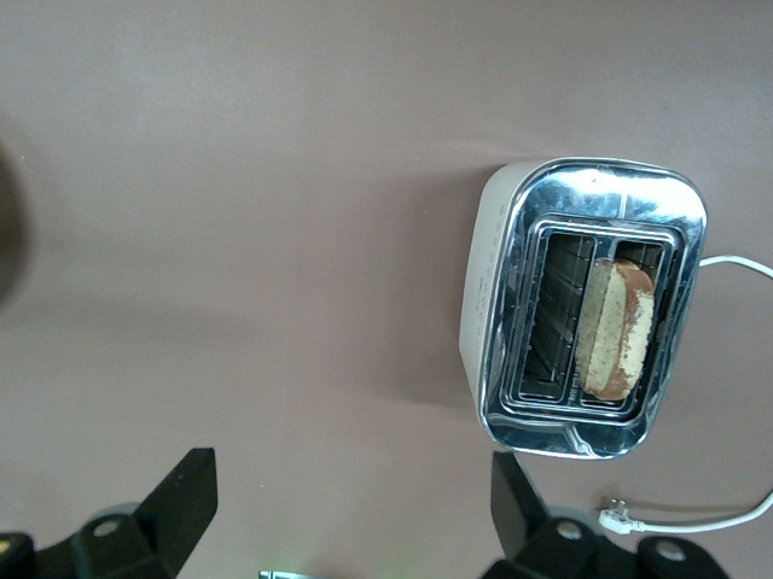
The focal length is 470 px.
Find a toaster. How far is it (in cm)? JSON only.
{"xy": [557, 216], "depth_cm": 34.9}
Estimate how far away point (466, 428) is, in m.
0.595
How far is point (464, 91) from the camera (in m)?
0.497
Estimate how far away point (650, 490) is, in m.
0.608
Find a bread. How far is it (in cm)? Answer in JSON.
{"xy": [616, 316], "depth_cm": 33.5}
